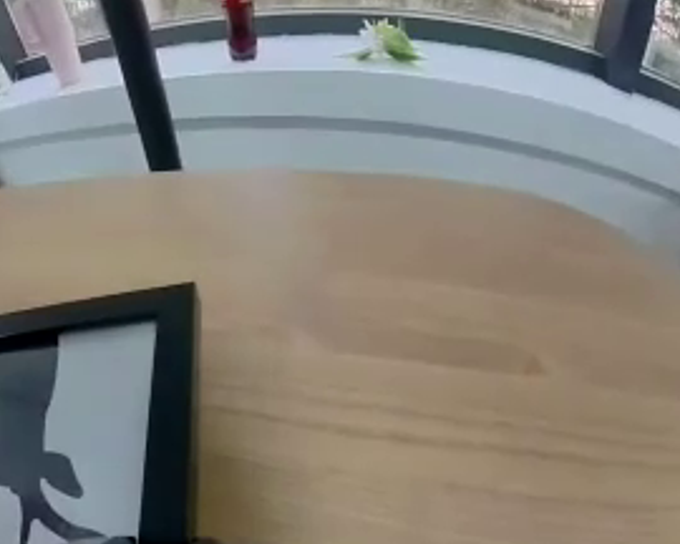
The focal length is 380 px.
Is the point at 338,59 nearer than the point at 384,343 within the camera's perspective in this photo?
No

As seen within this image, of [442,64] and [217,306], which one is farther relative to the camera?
[442,64]

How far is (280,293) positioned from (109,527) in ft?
0.462

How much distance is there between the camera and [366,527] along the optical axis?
4.94 inches

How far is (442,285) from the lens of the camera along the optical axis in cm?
22.0

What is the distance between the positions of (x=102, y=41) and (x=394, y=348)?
1.173 metres

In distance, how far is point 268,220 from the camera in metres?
0.247

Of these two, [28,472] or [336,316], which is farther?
[336,316]

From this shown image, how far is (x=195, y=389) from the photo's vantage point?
0.383 ft

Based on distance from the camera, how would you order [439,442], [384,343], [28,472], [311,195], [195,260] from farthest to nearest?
1. [311,195]
2. [195,260]
3. [384,343]
4. [439,442]
5. [28,472]

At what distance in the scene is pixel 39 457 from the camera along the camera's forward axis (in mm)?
91

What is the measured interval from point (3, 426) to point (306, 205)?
0.717 ft

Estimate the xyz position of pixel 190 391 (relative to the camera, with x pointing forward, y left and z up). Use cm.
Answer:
(11.4, 4.7, -3.9)

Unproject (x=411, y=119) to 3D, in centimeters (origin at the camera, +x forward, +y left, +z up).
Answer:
(75.5, -14.2, 28.0)

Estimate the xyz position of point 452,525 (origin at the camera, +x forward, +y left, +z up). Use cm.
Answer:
(13.1, -4.9, -8.9)

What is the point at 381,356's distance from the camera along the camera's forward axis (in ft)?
0.595

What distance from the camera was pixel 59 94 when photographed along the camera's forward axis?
2.302 ft

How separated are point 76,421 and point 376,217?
0.209 metres

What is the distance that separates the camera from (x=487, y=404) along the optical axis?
0.561 feet

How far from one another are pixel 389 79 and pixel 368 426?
0.685 meters

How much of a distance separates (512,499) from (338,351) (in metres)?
0.096

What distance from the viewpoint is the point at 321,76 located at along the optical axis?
704 mm

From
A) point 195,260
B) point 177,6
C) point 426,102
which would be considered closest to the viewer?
point 195,260
